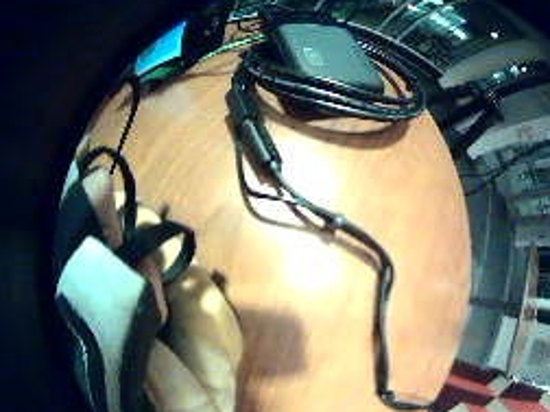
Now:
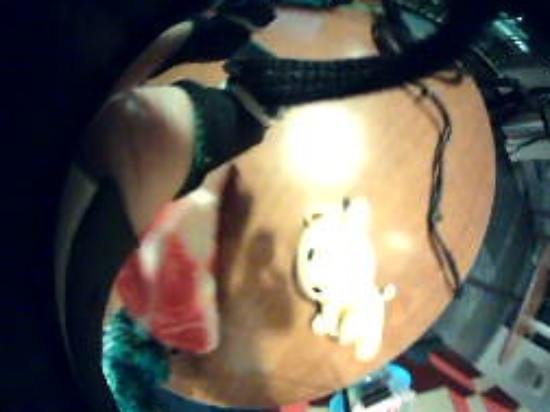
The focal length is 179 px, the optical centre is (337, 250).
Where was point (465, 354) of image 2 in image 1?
[473, 360]
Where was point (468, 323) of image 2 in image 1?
[468, 331]
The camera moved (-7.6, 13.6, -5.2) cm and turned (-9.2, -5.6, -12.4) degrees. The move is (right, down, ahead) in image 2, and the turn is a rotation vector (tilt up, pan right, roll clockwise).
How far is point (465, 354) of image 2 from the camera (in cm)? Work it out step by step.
In image 1: (473, 360)
Lens distortion: too large to triangulate
Depth by eye ≈ 146.5 cm
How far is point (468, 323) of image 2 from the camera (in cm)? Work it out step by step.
In image 1: (468, 331)
Lens distortion: too large to triangulate
Depth by eye ≈ 150.4 cm
